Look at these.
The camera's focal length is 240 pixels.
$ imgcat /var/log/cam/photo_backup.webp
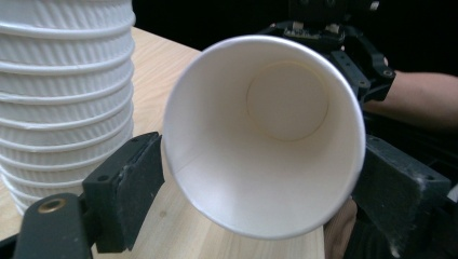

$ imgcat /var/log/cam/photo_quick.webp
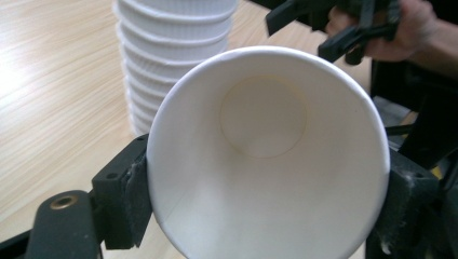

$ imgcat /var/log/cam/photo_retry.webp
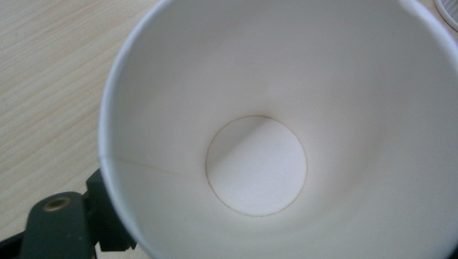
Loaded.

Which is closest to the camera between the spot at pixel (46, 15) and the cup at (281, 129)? the cup at (281, 129)
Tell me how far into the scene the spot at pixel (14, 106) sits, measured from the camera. Somewhere near 6.0 in.
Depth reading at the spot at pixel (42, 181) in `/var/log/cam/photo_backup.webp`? Maybe 5.2 in.
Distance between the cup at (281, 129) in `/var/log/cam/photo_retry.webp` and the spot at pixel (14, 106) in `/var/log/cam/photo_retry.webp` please About 6.7 in apart.
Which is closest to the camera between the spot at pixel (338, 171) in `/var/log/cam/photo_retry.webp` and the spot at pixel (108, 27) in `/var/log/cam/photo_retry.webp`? Pretty sure it's the spot at pixel (338, 171) in `/var/log/cam/photo_retry.webp`.
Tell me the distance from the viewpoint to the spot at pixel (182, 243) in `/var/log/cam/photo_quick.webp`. I'd say 3.2 in.
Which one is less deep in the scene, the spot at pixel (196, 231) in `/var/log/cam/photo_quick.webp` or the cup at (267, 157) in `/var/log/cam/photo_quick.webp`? It looks like the spot at pixel (196, 231) in `/var/log/cam/photo_quick.webp` is nearer.
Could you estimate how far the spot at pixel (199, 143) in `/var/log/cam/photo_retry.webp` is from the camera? It's 4.3 in away.
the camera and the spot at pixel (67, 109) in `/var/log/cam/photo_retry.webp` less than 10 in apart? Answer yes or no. Yes.
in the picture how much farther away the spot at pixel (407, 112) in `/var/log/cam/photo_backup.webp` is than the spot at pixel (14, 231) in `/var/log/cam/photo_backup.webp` The spot at pixel (407, 112) in `/var/log/cam/photo_backup.webp` is 5.6 in farther back.
